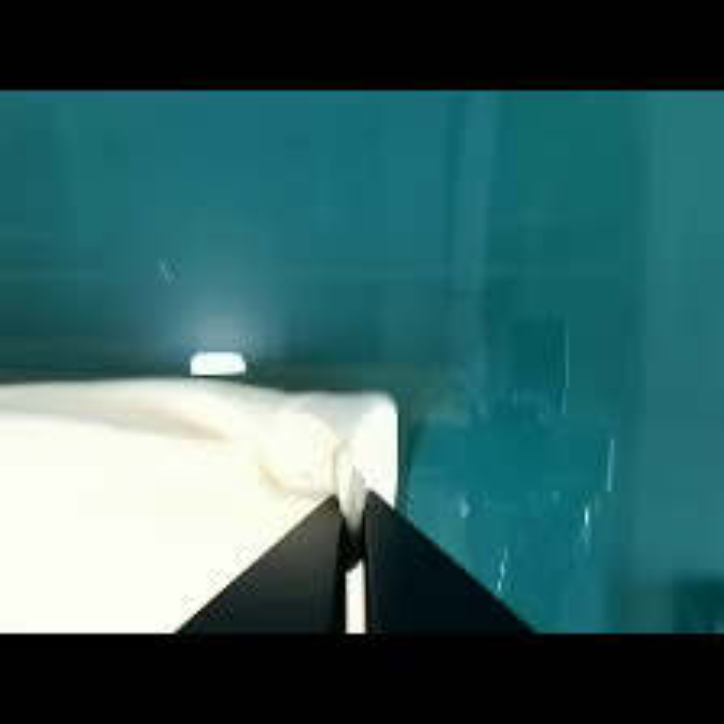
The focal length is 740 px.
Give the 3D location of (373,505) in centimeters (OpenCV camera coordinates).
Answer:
(1.3, 2.2, 15.8)

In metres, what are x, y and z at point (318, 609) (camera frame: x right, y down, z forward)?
(0.001, 0.031, 0.110)

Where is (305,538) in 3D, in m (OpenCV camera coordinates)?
(-0.002, 0.025, 0.138)

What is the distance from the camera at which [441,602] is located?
0.370 feet

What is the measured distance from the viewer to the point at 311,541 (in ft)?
0.447

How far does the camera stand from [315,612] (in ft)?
0.358

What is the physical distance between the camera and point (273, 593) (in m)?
0.115

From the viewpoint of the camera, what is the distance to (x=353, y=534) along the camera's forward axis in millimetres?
146

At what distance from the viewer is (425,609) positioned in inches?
4.36

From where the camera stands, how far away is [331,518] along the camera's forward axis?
5.85 inches

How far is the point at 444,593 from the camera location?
116 mm

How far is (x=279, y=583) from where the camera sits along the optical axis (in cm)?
11.8
